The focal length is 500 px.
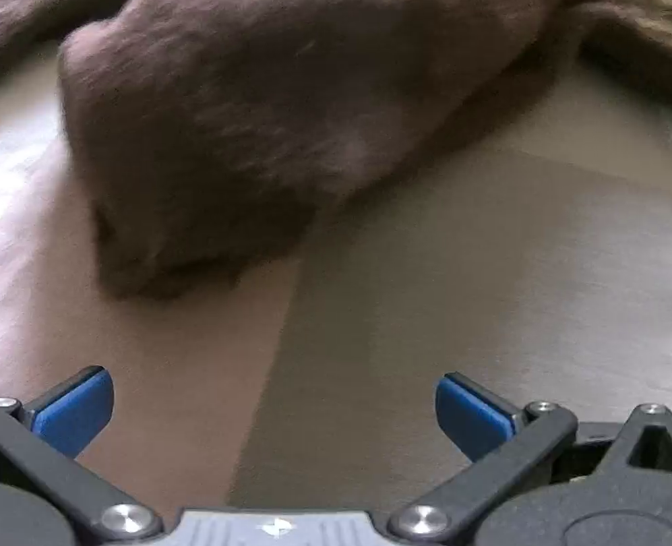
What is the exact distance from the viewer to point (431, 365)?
0.191 metres

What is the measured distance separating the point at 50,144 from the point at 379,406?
219 millimetres

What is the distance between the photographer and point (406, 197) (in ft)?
0.775

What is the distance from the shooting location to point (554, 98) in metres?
0.307

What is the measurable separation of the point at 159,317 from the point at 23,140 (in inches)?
5.95

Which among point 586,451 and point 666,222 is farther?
point 666,222

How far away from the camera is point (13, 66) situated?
28.5 cm

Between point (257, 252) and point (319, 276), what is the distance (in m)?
0.028

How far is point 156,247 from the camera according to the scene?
0.618ft

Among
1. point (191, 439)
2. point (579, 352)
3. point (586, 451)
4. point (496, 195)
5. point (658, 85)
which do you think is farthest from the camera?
point (658, 85)

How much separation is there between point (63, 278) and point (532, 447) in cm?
19.3

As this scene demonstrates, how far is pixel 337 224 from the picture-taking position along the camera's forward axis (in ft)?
0.736

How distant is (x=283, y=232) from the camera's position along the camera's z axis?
0.209 meters

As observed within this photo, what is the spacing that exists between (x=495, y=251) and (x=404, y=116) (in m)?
0.075

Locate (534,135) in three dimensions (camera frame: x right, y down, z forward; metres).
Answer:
(0.120, -0.080, 0.279)

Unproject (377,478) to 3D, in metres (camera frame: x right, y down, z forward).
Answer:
(0.016, 0.071, 0.165)

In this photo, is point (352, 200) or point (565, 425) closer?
point (565, 425)

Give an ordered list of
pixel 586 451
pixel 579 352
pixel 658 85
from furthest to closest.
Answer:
1. pixel 658 85
2. pixel 579 352
3. pixel 586 451

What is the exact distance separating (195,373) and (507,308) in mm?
130

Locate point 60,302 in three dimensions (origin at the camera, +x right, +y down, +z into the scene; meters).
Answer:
(-0.114, 0.013, 0.189)

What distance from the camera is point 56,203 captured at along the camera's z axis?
8.63 inches

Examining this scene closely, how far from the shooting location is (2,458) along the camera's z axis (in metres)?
0.065

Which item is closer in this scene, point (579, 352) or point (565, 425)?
point (565, 425)
